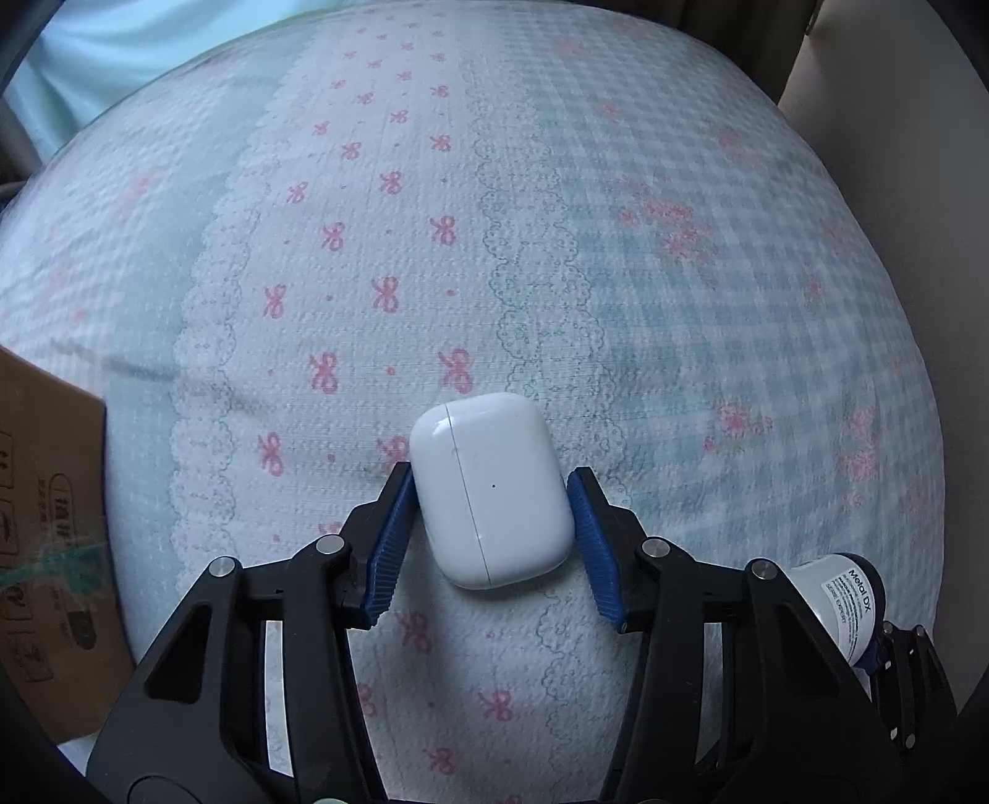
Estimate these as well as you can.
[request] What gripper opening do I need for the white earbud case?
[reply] ~4.0 centimetres.
